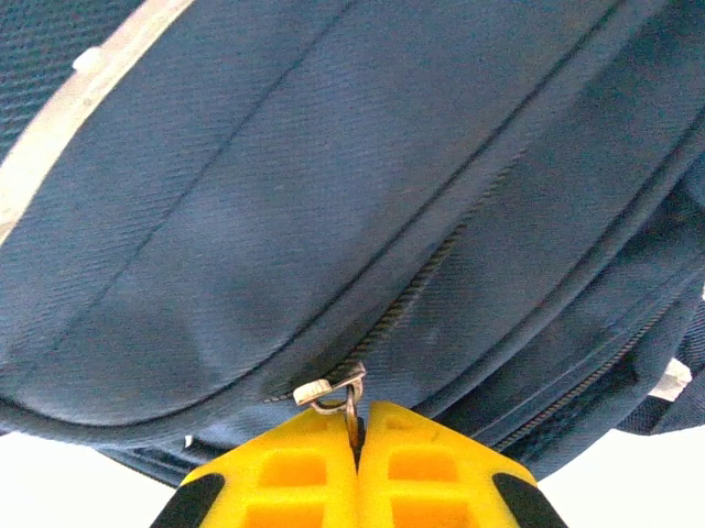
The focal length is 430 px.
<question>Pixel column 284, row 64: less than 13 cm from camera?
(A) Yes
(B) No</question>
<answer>A</answer>
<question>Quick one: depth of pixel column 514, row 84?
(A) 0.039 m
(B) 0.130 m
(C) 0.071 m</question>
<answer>C</answer>
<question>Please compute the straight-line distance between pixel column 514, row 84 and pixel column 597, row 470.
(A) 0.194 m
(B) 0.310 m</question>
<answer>A</answer>
